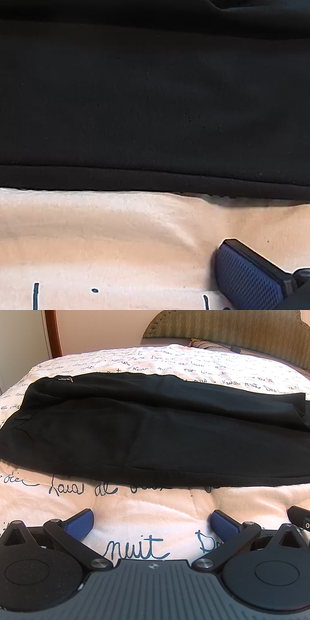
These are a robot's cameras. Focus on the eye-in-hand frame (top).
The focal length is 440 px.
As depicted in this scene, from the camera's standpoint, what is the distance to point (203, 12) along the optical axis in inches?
8.96

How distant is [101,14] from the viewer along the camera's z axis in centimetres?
22.7

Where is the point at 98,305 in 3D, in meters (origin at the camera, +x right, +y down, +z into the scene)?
(-0.016, 0.044, 0.125)

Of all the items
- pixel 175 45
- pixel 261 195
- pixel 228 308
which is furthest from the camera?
pixel 175 45

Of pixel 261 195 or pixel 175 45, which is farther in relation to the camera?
pixel 175 45

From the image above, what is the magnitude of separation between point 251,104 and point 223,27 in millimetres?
59

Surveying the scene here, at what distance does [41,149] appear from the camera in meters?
0.162

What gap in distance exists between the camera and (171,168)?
0.526 feet

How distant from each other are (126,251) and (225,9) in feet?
0.493

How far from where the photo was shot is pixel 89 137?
16.8 centimetres

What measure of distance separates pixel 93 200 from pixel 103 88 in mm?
62

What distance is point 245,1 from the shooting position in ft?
0.819

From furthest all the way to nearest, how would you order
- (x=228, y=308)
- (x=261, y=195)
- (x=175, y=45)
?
(x=175, y=45) → (x=261, y=195) → (x=228, y=308)

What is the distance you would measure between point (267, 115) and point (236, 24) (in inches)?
2.62

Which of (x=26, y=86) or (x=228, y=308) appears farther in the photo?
(x=26, y=86)

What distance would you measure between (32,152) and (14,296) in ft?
0.188

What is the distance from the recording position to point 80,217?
14.4 centimetres

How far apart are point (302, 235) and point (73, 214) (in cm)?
8.0

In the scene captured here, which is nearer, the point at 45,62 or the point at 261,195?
the point at 261,195

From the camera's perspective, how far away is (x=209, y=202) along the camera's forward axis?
0.156m

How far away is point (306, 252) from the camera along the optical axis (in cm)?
14.6

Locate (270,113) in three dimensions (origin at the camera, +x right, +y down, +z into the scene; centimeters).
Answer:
(5.2, -1.8, 19.2)

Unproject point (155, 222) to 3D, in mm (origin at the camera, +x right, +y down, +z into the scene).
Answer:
(0, 22, 147)
